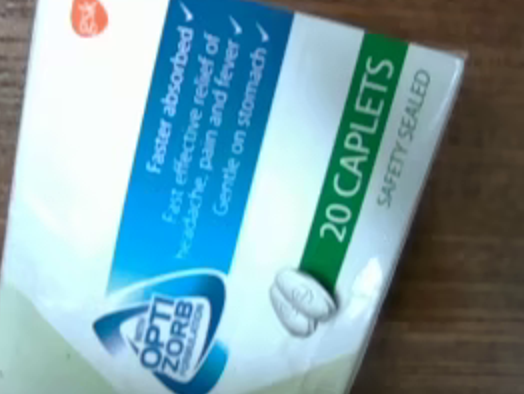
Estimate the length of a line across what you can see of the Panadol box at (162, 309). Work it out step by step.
Actual size ≈ 4.9 cm
Opposite edges: (3, 266), (356, 363)
Size in pixels = sqrt((356 - 3)^2 + (363 - 266)^2) = 366 px
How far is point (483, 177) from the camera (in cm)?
11.0
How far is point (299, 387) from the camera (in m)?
0.089
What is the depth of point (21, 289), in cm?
8.4
